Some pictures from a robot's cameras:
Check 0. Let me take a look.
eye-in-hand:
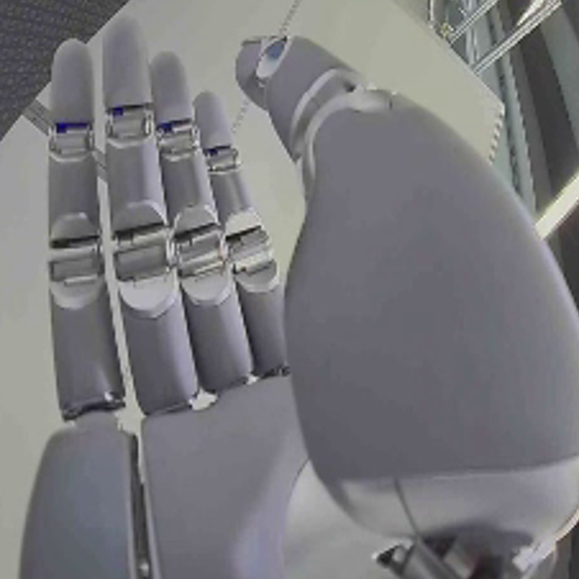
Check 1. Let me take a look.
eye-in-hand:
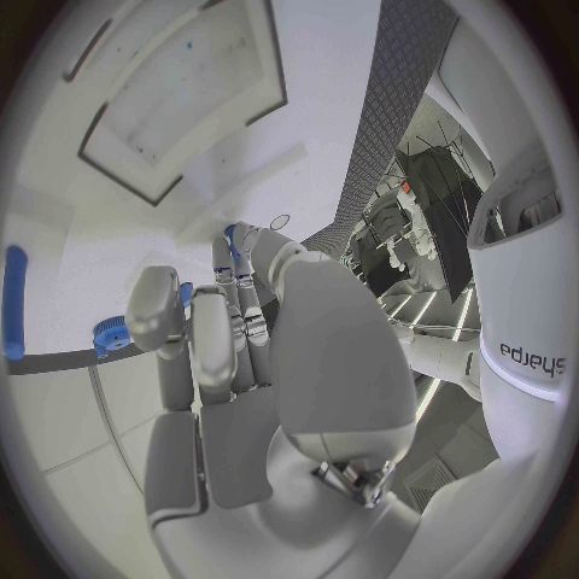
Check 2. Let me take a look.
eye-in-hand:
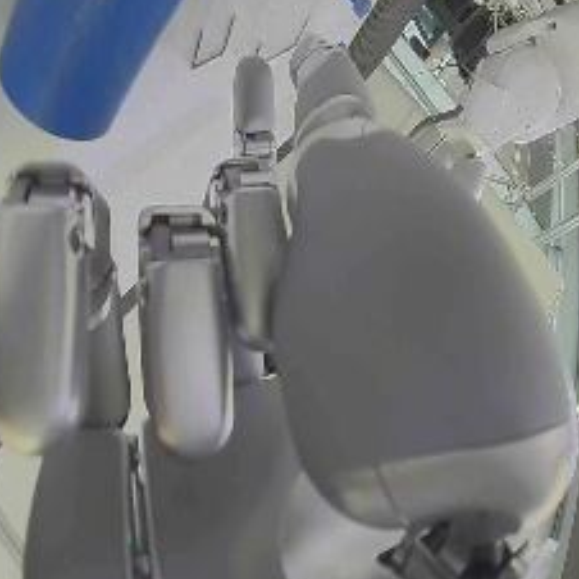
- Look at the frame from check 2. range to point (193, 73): 13.9 centimeters
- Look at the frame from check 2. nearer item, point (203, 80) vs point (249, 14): point (249, 14)
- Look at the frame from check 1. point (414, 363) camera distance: 36.5 centimeters
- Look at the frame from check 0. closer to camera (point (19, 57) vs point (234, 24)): point (19, 57)
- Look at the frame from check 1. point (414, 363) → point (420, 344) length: 5.0 centimeters
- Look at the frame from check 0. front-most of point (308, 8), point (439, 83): point (308, 8)
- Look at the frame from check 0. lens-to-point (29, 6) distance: 15.4 centimeters
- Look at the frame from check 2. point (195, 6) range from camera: 10.0 centimeters
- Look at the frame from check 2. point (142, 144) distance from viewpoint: 15.2 centimeters
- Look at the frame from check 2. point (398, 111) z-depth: 129.0 centimeters
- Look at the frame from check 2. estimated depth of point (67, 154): 11.3 centimeters
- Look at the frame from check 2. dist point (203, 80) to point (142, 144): 3.9 centimeters
